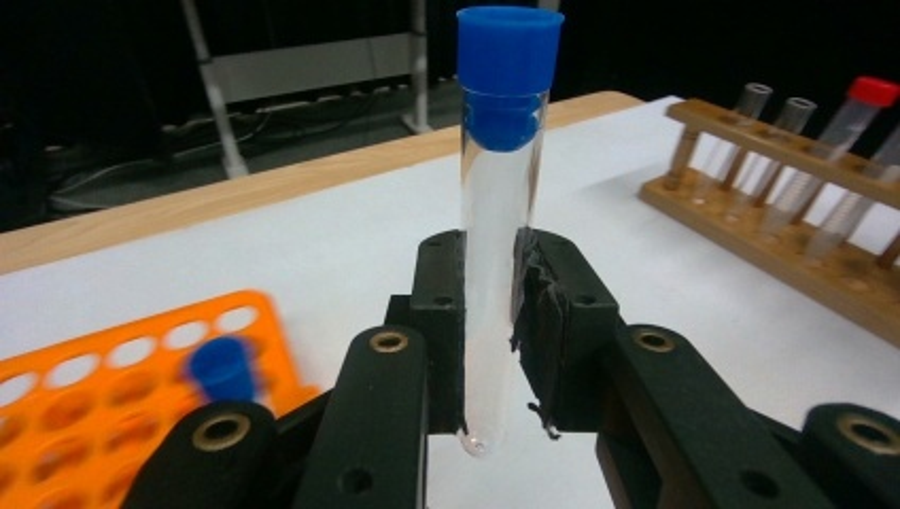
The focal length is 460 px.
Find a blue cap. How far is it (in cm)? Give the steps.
Pixel: (508, 34)
Edge pixels: (459, 50), (557, 50)
Span in pixels = 557 − 459 = 98 px
Actual span ≈ 1.3 cm
Distance from the camera = focal length × actual span / span in pixels = 460 × 1.3 / 98 = 6.1 cm
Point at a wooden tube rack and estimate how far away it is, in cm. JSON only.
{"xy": [852, 278], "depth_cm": 31.0}
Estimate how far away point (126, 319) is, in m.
0.284
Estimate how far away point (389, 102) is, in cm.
220.1
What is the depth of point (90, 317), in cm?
28.4
